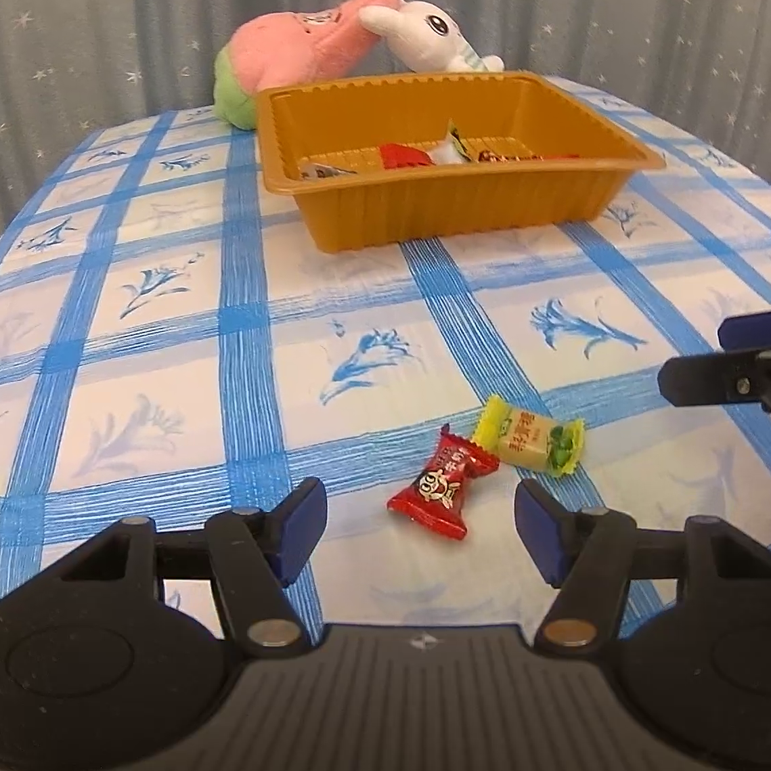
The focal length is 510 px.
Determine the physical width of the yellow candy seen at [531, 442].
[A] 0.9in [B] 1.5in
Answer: A
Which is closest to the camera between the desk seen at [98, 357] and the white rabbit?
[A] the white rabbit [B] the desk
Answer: B
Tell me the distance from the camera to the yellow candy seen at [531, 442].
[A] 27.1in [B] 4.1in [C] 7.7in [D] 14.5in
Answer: C
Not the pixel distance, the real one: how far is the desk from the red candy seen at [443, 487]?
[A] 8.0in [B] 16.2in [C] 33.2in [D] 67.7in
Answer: A
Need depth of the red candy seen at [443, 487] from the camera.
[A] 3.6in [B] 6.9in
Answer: B
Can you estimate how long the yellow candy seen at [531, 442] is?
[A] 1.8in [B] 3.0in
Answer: A
